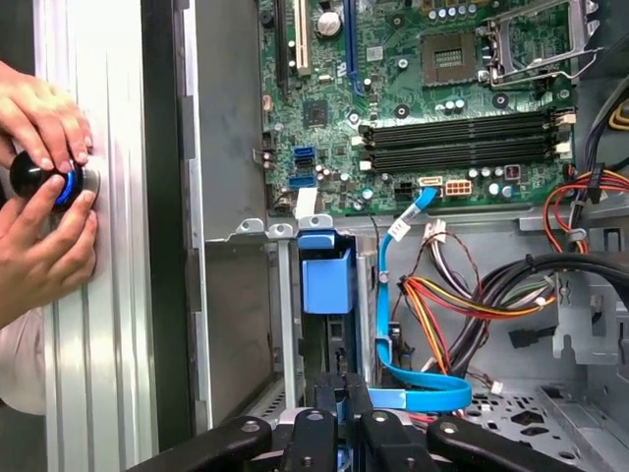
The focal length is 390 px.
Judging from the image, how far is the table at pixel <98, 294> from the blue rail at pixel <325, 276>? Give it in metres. 0.324 metres
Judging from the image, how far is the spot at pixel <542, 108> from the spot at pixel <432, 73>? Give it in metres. 0.087 metres
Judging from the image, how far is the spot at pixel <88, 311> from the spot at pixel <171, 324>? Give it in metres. 0.282 metres
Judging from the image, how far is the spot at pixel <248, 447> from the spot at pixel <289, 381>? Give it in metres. 0.101 metres
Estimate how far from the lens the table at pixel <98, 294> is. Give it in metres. 0.410 metres
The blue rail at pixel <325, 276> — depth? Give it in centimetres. 18.9 centimetres
